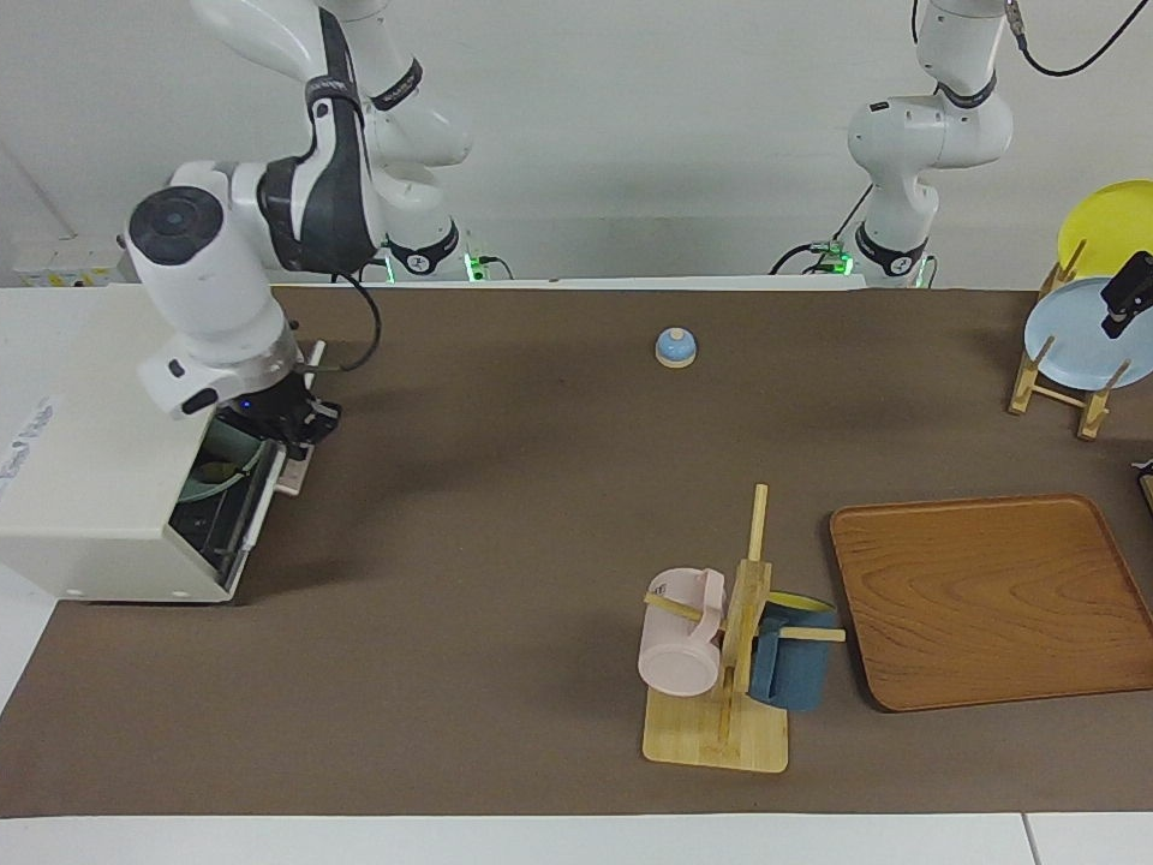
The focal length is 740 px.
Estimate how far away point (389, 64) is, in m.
1.006
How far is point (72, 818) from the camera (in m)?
0.770
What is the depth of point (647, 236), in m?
1.943
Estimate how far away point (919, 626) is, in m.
0.903
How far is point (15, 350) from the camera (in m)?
1.138
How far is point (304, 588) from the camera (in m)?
0.926
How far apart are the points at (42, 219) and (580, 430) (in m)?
1.633
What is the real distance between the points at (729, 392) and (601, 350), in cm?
21.6
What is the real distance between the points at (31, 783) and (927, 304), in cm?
133.8
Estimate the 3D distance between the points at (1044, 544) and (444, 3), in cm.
143.4
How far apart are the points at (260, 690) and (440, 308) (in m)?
0.626
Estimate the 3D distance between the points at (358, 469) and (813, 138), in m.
1.282
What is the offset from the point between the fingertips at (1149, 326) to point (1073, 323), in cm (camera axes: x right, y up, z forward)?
9.4, 4.8, 30.7
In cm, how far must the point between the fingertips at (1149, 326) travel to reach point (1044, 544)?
33.3
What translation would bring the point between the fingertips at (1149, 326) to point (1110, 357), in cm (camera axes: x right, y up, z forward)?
15.3, 0.0, 31.4
